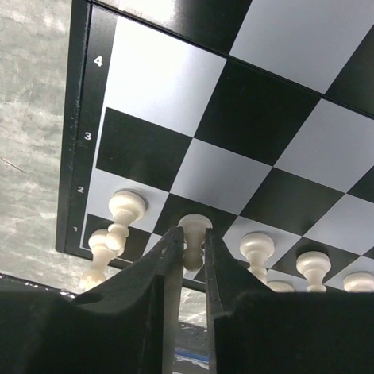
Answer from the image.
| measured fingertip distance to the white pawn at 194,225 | 0.3 cm |
